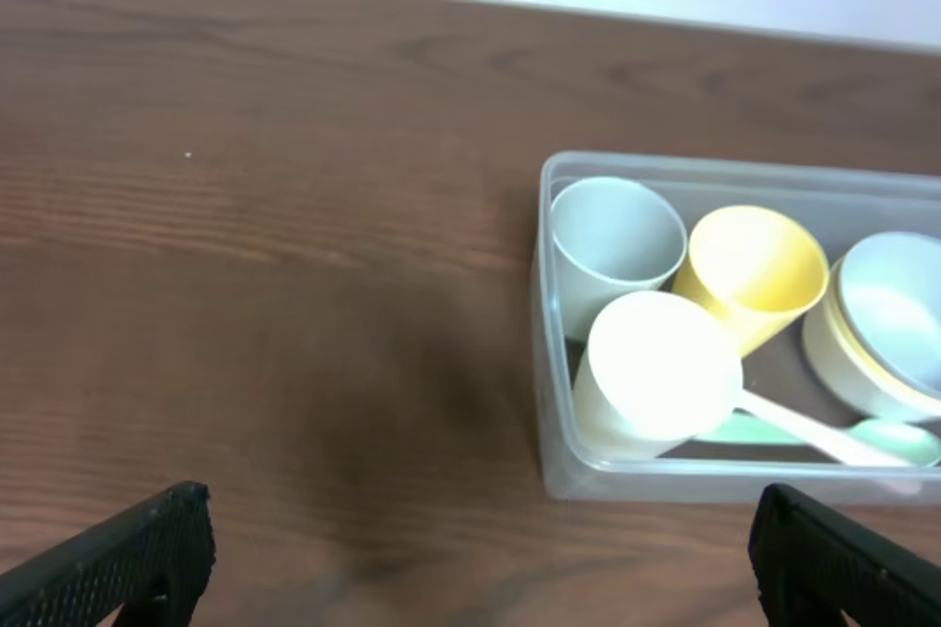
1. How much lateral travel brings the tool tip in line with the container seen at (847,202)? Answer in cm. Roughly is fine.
Should be 23cm right.
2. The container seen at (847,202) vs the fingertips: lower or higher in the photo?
The container seen at (847,202) is higher in the photo.
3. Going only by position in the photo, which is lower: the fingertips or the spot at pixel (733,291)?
The fingertips are lower in the photo.
